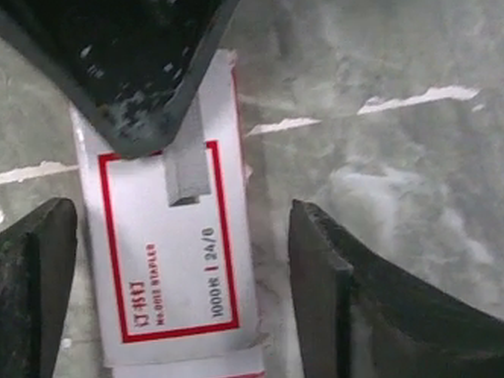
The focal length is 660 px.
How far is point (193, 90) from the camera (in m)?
0.13
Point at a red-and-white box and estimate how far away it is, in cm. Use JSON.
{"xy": [164, 202], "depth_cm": 14.8}
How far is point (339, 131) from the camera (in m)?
0.17
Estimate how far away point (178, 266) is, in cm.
14.9
